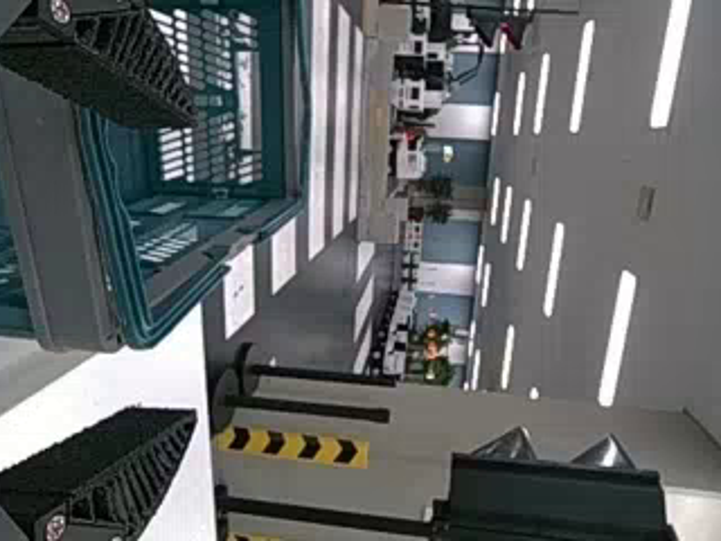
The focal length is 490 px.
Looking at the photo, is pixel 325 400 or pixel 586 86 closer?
pixel 325 400

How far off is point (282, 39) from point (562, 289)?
609.1 cm

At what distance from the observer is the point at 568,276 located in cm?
570.5

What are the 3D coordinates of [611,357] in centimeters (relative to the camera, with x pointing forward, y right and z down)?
(409.8, 215.8, 74.5)

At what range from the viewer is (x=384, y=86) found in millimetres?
7166

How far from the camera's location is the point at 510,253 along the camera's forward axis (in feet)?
31.73

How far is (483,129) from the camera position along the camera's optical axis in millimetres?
11219

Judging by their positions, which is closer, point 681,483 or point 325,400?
point 681,483

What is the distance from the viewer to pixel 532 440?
2.64 m

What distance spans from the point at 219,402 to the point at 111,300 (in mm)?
2460

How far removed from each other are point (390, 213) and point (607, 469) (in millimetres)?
6214

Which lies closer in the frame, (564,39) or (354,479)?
(354,479)

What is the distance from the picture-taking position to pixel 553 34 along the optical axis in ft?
24.50

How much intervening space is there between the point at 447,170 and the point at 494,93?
2025 millimetres

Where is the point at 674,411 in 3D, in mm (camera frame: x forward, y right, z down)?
(2941, 1953, 876)

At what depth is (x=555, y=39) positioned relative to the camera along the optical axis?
7.33 m

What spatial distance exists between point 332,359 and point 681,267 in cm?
371.5

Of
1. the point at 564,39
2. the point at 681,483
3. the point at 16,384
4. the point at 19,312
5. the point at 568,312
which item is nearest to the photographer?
the point at 19,312

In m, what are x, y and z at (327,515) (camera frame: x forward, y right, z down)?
(1.691, -0.111, 0.846)

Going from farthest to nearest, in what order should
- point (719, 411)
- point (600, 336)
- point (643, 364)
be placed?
point (600, 336)
point (643, 364)
point (719, 411)

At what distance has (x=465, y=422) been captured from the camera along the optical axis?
2784 millimetres

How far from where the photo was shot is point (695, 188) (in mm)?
3064

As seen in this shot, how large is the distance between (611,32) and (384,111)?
3244mm
